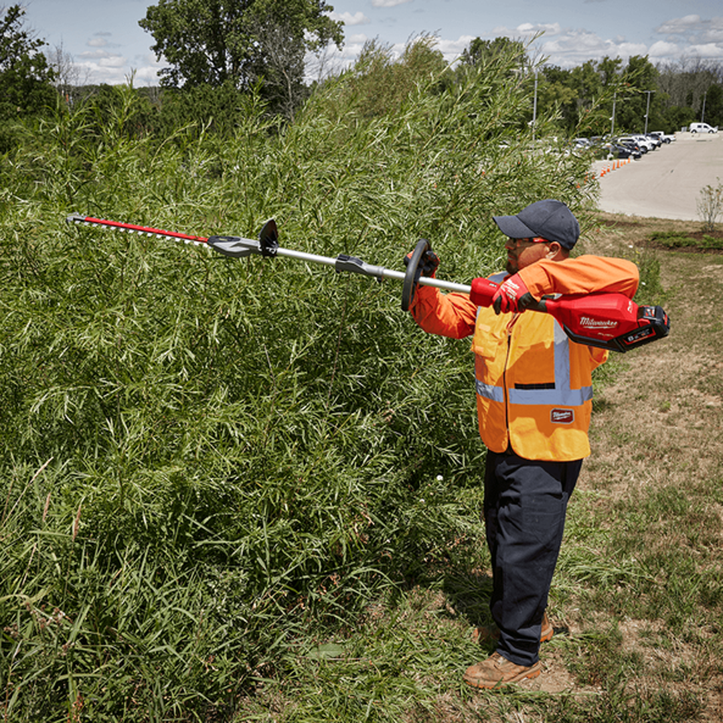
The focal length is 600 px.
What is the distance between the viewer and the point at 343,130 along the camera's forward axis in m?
4.08

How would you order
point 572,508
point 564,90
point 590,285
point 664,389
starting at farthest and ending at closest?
point 564,90 > point 664,389 > point 572,508 > point 590,285

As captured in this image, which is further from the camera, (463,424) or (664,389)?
(664,389)

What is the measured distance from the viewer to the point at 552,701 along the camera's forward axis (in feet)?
7.69

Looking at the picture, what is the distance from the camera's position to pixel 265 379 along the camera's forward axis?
2502 mm

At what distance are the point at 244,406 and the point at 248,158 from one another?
1490 mm

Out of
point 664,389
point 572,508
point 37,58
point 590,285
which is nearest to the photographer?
point 590,285

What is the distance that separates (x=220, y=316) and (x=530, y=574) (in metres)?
1.61

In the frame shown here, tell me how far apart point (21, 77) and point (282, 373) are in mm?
19092

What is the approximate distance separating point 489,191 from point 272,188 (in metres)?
1.30

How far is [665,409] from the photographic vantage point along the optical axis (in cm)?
549

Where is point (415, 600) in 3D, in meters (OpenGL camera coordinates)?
(0.25, -1.12, -2.80)

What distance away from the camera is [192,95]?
59.2ft

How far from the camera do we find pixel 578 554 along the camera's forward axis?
10.6 ft

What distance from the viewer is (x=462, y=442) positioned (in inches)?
135

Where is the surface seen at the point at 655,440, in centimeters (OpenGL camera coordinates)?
(238, -64, -482)

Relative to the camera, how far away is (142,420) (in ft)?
7.06

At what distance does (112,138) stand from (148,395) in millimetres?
1300

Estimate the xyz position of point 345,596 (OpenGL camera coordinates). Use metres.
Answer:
(-0.07, -1.05, -2.65)

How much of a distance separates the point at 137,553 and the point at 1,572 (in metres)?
0.42

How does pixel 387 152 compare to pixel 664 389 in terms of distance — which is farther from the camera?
pixel 664 389

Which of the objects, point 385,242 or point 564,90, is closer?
point 385,242

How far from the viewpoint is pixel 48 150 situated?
2711 millimetres
